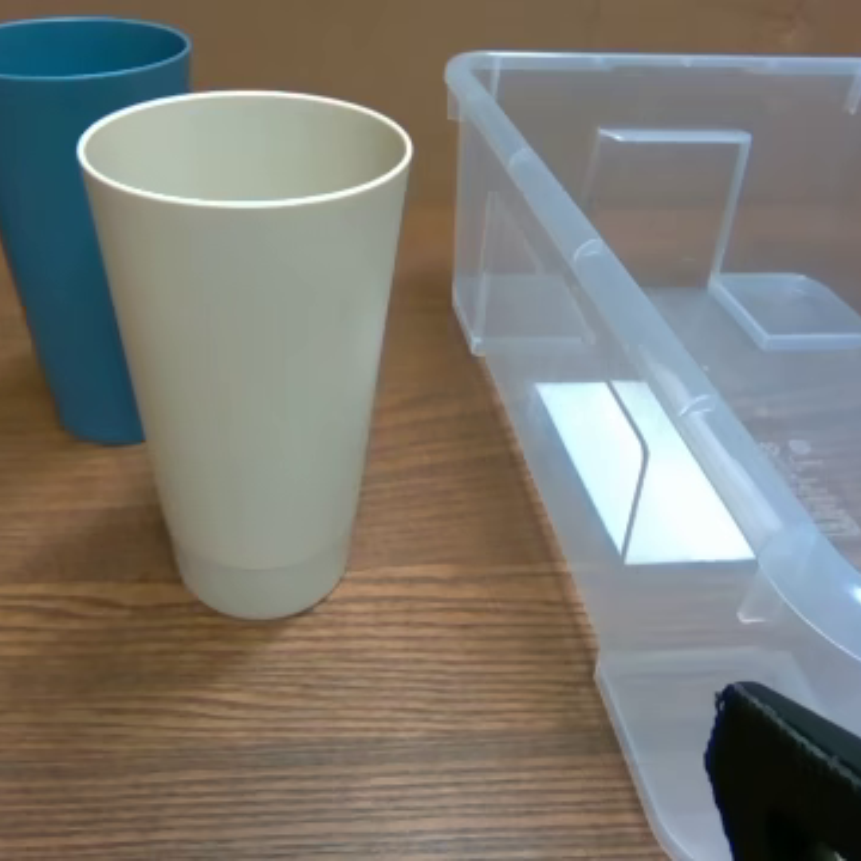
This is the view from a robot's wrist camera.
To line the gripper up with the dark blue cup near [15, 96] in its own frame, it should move 107 millimeters to the left and 60 millimeters up.
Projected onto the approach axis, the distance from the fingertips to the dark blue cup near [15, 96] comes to 210 millimeters.
